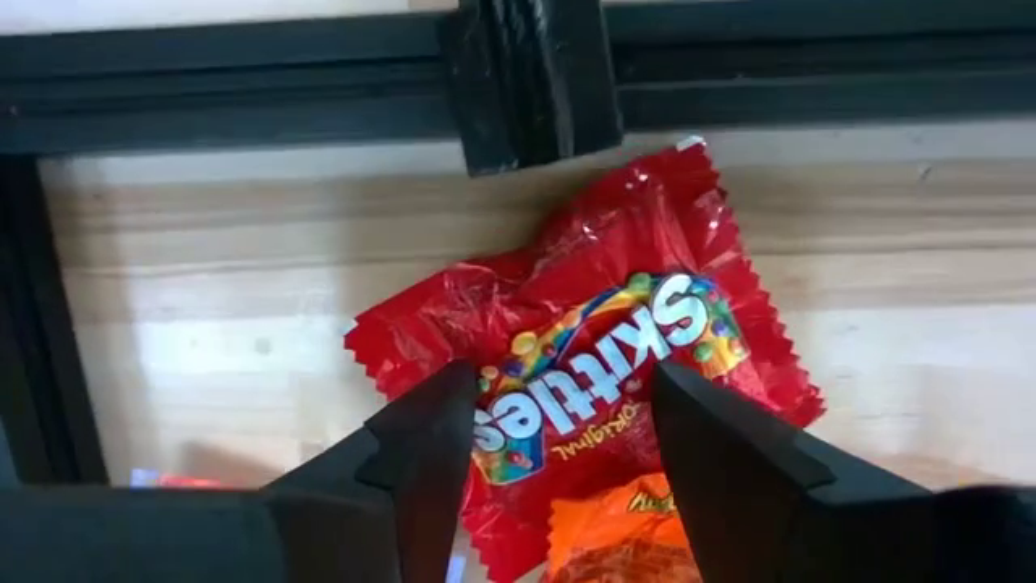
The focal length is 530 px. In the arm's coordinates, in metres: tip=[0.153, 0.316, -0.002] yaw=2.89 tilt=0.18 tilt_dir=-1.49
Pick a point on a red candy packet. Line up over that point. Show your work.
Red candy packet: pixel (627, 292)
Where the gripper would land: (569, 387)
Error right in the picture ≈ 0.010 m
Error up in the picture ≈ 0.022 m
Picture right, in the arm's axes = (cos(yaw), sin(yaw)) = (cos(2.89), sin(2.89)) = (-0.969, 0.249)
Picture up, in the arm's axes = (-sin(yaw), cos(yaw)) = (-0.249, -0.969)
Move = error right × picture right + error up × picture up = 0.010 × (-0.969, 0.249) + 0.022 × (-0.249, -0.969) = (-0.015, -0.019) m
Target = tip + move = (0.153, 0.316) + (-0.015, -0.019) = (0.138, 0.297) m
Length of the move = √((-0.015)² + (-0.019)²) = 0.024 m
Lined up before moving (within 0.02 m)? 0.024 ≥ 0.02, so no
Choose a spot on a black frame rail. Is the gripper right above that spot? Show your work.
Black frame rail: pixel (599, 72)
Where the gripper would land: (569, 387)
Error right in the picture ≈ 0.004 m
Error up in the picture ≈ 0.058 m
Picture right, in the arm's axes = (cos(yaw), sin(yaw)) = (cos(2.89), sin(2.89)) = (-0.969, 0.249)
Picture up, in the arm's axes = (-sin(yaw), cos(yaw)) = (-0.249, -0.969)
Move = error right × picture right + error up × picture up = 0.004 × (-0.969, 0.249) + 0.058 × (-0.249, -0.969) = (-0.018, -0.055) m
Target = tip + move = (0.153, 0.316) + (-0.018, -0.055) = (0.135, 0.261) m
Length of the move = √((-0.018)² + (-0.055)²) = 0.058 m
Lined up (within 0.02 m)? 0.058 ≥ 0.02, so no
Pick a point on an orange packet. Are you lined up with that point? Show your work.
Orange packet: pixel (617, 531)
Where the gripper would land: (569, 387)
Error right in the picture ≈ 0.009 m
Error up in the picture ≈ -0.022 m
Picture right, in the arm's axes = (cos(yaw), sin(yaw)) = (cos(2.89), sin(2.89)) = (-0.969, 0.249)
Picture up, in the arm's axes = (-sin(yaw), cos(yaw)) = (-0.249, -0.969)
Move = error right × picture right + error up × picture up = 0.009 × (-0.969, 0.249) + (-0.022) × (-0.249, -0.969) = (-0.003, 0.024) m
Target = tip + move = (0.153, 0.316) + (-0.003, 0.024) = (0.150, 0.340) m
Length of the move = √((-0.003)² + 0.024²) = 0.024 m
Lined up (within 0.02 m)? 0.024 ≥ 0.02, so no
